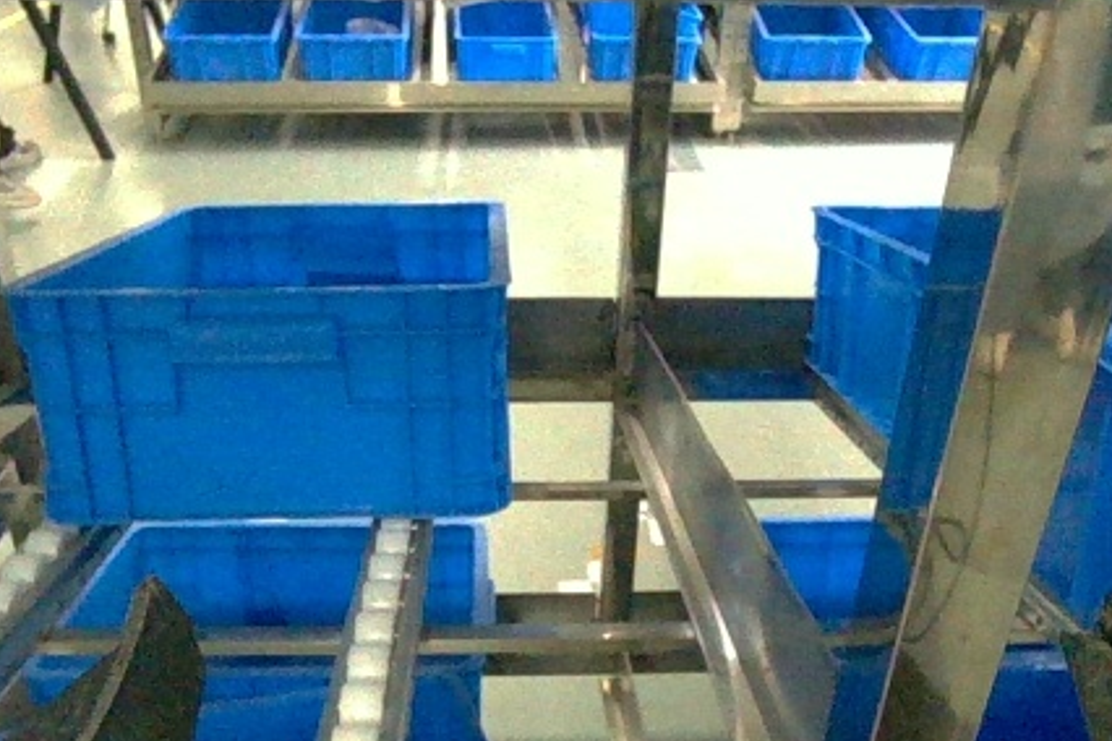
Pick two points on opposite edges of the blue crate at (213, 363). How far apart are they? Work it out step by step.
Real span ≈ 30.1 cm
Endpoints: (31, 368), (506, 357)
Span in pixels = √((506 − 31)² + (368 − 357)²) = 475 px
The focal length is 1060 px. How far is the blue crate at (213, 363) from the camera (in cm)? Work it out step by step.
Depth = focal length × real span / span in pixels = 1060 × 30.1 / 475 = 67.2 cm
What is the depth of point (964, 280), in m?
0.29
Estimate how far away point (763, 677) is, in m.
0.57
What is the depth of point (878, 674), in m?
0.36
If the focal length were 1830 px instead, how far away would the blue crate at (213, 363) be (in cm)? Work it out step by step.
Depth = focal length × real span / span in pixels = 1830 × 30.1 / 475 = 116.0 cm
